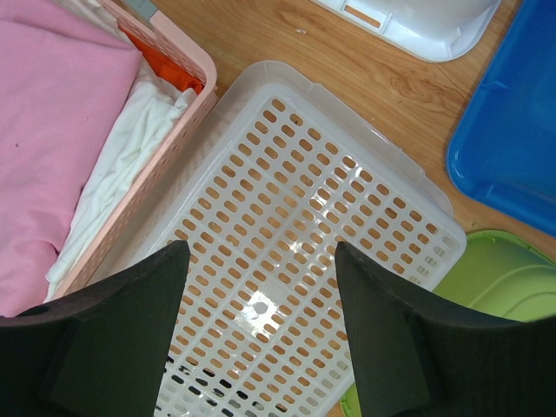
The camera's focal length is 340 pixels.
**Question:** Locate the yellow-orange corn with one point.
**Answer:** No yellow-orange corn in view, so I can't say.

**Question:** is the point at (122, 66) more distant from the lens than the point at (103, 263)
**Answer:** No.

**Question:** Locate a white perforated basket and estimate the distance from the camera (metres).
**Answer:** (304, 226), 0.24 meters

